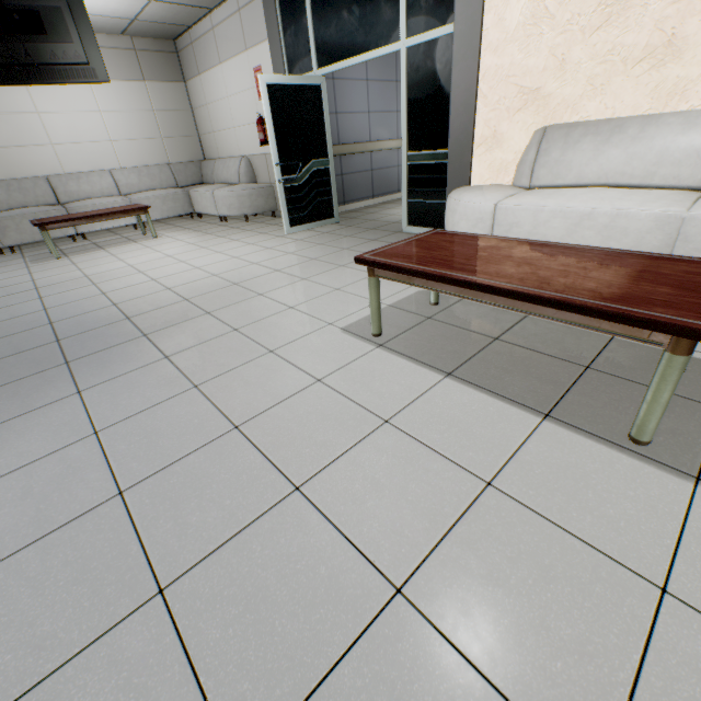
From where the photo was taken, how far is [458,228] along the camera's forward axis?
333 centimetres

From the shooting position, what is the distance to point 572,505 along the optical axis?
1174 mm

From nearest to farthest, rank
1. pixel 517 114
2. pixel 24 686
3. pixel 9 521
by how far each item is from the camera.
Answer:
pixel 24 686, pixel 9 521, pixel 517 114

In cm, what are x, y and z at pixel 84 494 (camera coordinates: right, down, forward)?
(-105, 57, 139)

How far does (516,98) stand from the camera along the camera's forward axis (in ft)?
10.7

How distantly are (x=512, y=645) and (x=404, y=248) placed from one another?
6.11 feet

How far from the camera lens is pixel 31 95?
619 centimetres

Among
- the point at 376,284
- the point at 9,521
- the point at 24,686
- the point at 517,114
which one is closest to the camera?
the point at 24,686

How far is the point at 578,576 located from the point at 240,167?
309 inches

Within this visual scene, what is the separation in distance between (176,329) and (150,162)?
703 centimetres

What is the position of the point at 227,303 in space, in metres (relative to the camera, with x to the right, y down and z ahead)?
(-1.08, -0.41, 3.08)

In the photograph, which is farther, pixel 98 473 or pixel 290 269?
pixel 290 269

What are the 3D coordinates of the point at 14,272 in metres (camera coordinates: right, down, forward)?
(-4.64, -1.08, 4.84)

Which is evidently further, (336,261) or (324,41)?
(324,41)

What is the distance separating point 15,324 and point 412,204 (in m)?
4.43

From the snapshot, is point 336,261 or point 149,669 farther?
point 336,261

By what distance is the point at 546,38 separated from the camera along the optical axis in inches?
116

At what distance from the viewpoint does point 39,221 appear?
5207 millimetres

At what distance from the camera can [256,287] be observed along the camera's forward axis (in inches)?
134

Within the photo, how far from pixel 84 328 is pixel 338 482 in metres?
2.73

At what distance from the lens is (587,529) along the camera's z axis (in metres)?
1.10

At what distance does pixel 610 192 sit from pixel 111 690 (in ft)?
11.9

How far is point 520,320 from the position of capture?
92.2 inches
